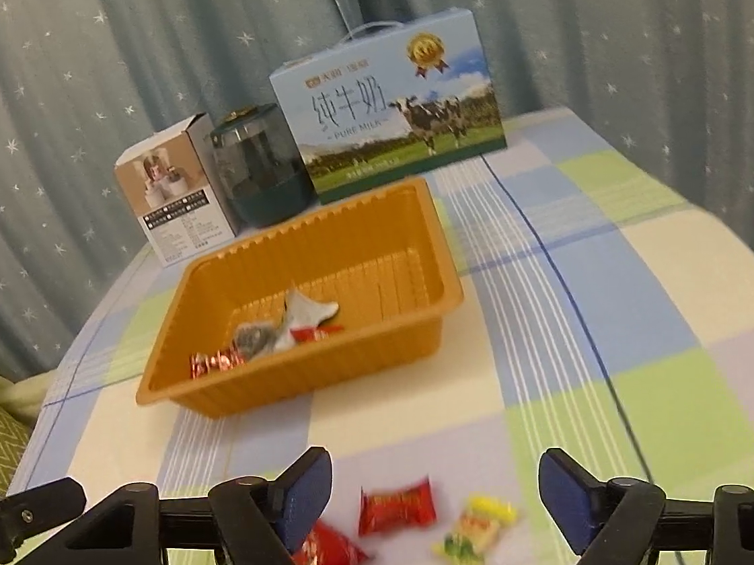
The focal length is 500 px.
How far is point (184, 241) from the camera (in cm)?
68.8
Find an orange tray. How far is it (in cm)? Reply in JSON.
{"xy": [222, 394], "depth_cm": 37.7}
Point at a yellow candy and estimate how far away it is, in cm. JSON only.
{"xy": [475, 533], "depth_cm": 26.2}
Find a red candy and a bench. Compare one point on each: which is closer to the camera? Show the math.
Red candy: at (397, 505), depth ≈ 28.4 cm
Bench: at (639, 344), depth ≈ 34.5 cm
Depths: 28.4 < 34.5
Answer: red candy
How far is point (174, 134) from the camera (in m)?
0.60
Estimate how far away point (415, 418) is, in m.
0.35
